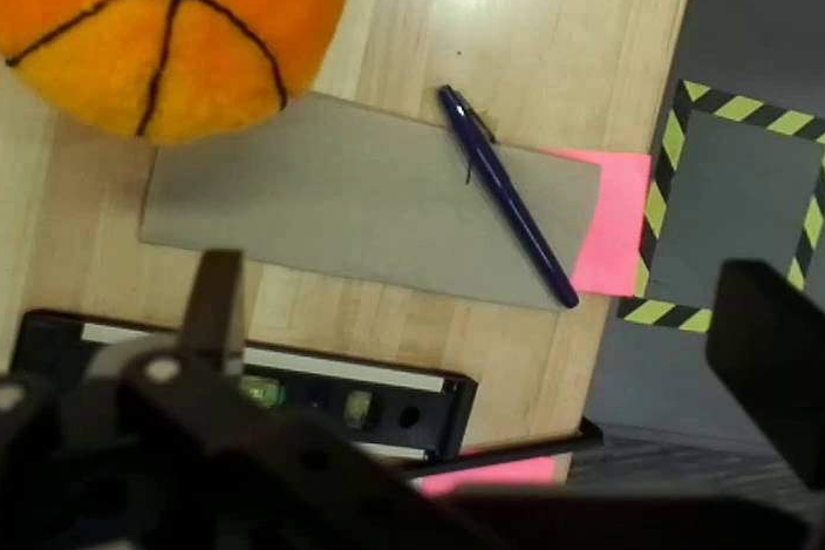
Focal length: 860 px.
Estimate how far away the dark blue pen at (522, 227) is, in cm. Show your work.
Real size ≈ 13.3 cm
Edges: (441, 87), (569, 308)
Apparent size = √((569 − 441)² + (308 − 87)²) = 255 px
Depth = focal length × real size / apparent size = 860 × 13.3 / 255 = 44.9 cm
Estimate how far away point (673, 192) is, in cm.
162.4
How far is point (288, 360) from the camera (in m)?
0.393
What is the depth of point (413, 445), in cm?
41.9
